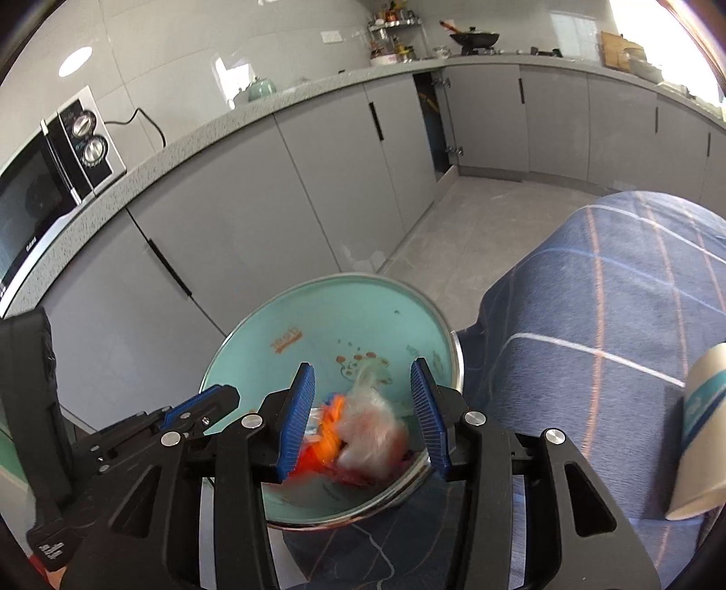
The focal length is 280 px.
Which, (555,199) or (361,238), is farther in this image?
(555,199)

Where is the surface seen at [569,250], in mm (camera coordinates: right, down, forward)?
(171, -38, 177)

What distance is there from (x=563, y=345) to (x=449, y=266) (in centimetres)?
100.0

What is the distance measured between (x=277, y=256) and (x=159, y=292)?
30.8cm

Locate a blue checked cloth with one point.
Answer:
[612,295]

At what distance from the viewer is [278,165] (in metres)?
0.598

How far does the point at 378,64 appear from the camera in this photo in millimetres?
1137

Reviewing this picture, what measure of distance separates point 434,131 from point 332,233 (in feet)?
3.795

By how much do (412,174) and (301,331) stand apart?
1024 millimetres

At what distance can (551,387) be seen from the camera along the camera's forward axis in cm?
11.9

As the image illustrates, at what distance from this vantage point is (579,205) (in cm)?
111.0

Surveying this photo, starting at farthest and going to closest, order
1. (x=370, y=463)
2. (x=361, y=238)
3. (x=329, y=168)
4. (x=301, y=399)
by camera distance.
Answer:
(x=361, y=238) > (x=329, y=168) > (x=370, y=463) > (x=301, y=399)

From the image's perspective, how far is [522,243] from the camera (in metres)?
1.065

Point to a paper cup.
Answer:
(700,430)

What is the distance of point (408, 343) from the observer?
0.274 metres

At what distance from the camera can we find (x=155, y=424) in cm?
13.8

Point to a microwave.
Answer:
(49,167)

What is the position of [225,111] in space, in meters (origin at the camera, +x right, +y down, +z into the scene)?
(-0.560, -0.787, 0.893)

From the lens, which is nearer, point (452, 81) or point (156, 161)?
point (156, 161)

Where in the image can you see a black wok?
[477, 38]

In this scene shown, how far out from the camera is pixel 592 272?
156mm
